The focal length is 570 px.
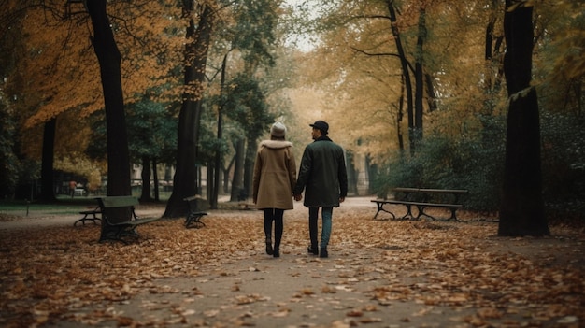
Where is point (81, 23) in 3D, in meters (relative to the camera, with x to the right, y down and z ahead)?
(-5.84, -3.88, 15.75)

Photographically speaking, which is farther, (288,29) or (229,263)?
(288,29)

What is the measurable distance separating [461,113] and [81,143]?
70.0 ft

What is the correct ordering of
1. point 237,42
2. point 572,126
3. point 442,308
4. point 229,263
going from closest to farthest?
point 442,308
point 229,263
point 572,126
point 237,42

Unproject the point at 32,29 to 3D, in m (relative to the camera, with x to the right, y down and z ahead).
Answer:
(-7.57, -3.91, 16.55)

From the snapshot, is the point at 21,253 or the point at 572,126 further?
the point at 572,126

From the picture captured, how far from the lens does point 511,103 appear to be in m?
11.4

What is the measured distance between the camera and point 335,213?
79.5ft

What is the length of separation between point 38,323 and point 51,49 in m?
13.8

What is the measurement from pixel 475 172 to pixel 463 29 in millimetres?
6796

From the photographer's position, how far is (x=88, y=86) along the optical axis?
58.5 ft

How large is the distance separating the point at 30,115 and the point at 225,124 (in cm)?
1104

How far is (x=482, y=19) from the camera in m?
21.6

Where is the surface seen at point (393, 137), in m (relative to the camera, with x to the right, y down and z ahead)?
(6.66, -1.72, 37.38)

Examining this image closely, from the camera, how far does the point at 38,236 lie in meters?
14.2

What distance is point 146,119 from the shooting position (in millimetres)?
30562

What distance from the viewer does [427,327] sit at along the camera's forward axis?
487cm

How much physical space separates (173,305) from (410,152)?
71.0 feet

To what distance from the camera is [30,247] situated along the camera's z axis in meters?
11.9

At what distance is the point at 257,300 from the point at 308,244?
552 cm

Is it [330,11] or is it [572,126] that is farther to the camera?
[330,11]

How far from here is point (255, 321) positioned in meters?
5.24

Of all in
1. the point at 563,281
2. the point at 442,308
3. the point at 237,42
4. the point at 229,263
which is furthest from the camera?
the point at 237,42
